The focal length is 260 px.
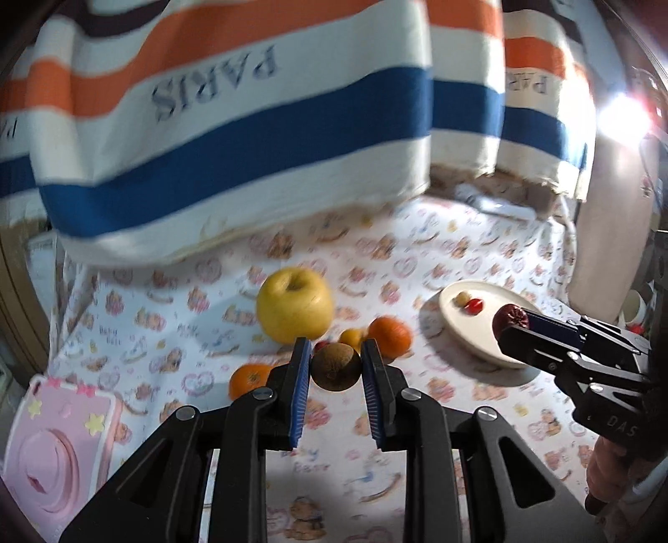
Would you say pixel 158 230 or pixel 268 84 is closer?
pixel 268 84

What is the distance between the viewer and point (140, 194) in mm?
183

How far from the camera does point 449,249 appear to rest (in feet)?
1.160

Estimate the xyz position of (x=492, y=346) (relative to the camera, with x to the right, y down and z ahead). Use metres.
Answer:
(0.207, 0.088, 0.279)

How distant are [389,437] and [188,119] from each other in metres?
0.268

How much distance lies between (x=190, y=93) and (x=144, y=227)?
5.27 inches

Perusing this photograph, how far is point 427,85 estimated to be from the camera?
0.511 ft

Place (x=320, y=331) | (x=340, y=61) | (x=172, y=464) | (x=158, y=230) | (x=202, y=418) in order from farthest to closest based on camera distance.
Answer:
(x=320, y=331) → (x=158, y=230) → (x=340, y=61) → (x=202, y=418) → (x=172, y=464)

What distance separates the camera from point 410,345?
0.858ft

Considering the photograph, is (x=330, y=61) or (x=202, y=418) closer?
(x=202, y=418)

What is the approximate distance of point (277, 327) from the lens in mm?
249

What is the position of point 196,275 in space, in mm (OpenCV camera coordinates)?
(-171, -4, 288)

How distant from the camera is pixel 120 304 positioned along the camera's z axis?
0.259 m

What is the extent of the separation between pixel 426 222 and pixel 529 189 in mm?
306

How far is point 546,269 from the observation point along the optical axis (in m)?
0.399

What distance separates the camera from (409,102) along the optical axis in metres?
0.157

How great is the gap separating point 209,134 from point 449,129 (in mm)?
251

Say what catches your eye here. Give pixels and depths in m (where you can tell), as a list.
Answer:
- big yellow apple (294,304): 0.245 m
- pink toy case (53,438)
- round brown fruit (335,366): 0.111 m
